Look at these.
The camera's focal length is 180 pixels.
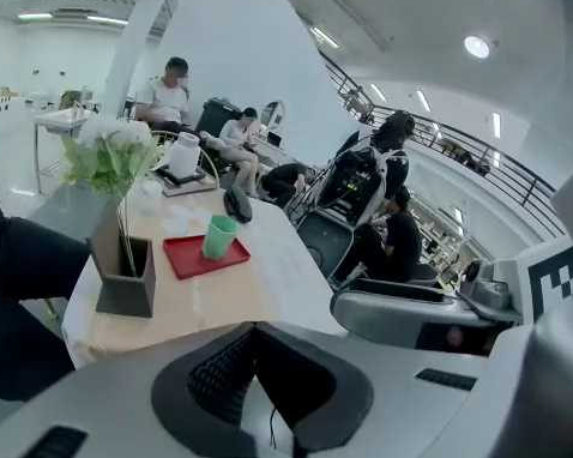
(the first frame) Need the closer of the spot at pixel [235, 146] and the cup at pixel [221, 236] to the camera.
the cup at pixel [221, 236]
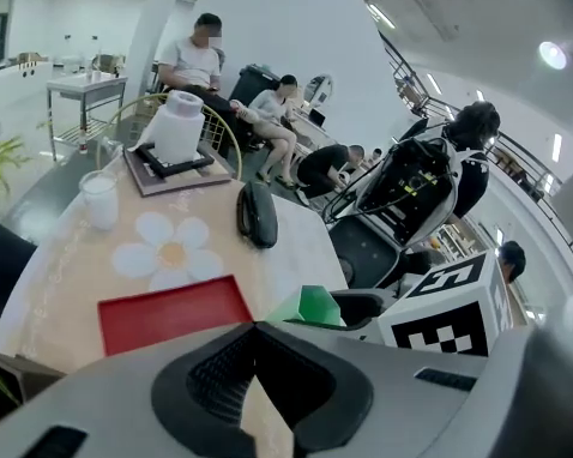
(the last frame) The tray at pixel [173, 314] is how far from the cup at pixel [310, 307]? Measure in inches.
7.1 inches
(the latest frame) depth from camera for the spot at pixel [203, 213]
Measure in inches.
13.6 inches
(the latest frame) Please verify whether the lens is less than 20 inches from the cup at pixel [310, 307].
yes
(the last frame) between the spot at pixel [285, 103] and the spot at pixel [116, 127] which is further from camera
the spot at pixel [285, 103]
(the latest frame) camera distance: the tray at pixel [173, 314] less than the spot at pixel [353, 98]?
yes
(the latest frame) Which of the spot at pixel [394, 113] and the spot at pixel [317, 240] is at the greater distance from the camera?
the spot at pixel [394, 113]
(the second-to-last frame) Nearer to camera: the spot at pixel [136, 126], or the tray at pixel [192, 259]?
the spot at pixel [136, 126]
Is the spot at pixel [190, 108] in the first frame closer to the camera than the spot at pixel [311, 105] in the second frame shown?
yes
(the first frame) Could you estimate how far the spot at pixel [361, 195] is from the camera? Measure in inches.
41.5 inches
